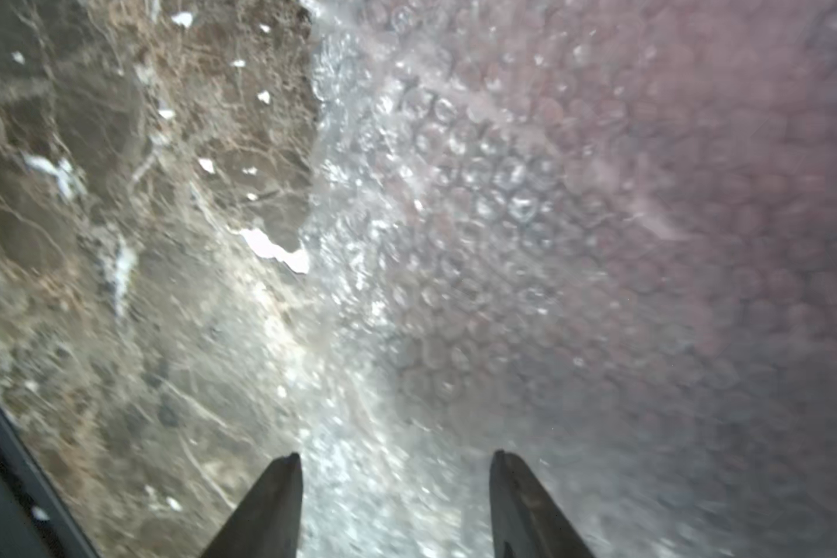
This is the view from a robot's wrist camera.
> Am I, at my fingertips, closer than 4 centimetres to the bubble wrap sheet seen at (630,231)? Answer in JSON.
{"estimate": false}
